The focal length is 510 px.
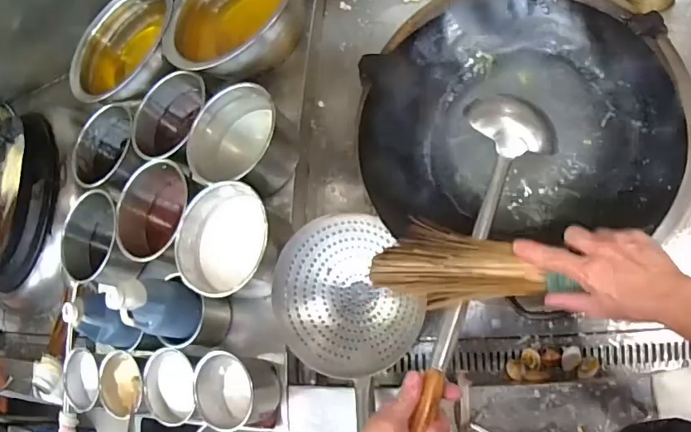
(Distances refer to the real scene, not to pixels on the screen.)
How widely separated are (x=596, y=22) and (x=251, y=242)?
0.599m

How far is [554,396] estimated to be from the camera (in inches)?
24.30

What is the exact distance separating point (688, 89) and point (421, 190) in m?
0.425

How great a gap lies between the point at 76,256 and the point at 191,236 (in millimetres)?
344

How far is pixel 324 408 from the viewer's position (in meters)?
0.796

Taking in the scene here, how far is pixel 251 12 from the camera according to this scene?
0.921m

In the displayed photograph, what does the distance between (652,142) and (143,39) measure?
100.3 centimetres

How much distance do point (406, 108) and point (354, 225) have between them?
0.190 m

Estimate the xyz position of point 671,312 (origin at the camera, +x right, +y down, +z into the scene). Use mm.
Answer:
(286, 83, 380)

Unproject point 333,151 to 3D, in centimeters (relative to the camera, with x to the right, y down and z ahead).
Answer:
(-2.4, -11.7, 93.0)

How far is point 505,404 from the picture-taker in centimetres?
63.6

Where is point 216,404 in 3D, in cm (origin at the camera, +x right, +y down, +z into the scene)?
(-21.8, 29.4, 77.0)

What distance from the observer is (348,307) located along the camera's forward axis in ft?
2.579

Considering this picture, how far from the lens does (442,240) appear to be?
1.831 ft

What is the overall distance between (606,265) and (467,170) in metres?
0.316

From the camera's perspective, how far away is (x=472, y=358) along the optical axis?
0.744m

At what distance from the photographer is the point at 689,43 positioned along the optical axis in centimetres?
71.3

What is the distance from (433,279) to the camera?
55.1 centimetres
